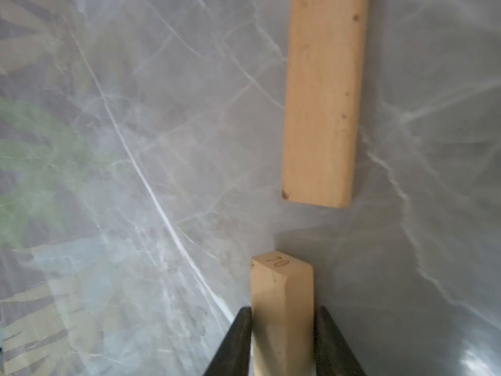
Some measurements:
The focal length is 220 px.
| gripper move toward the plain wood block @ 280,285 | Left: 0.001 metres, then up: 0.024 metres, then back: 0.003 metres. |
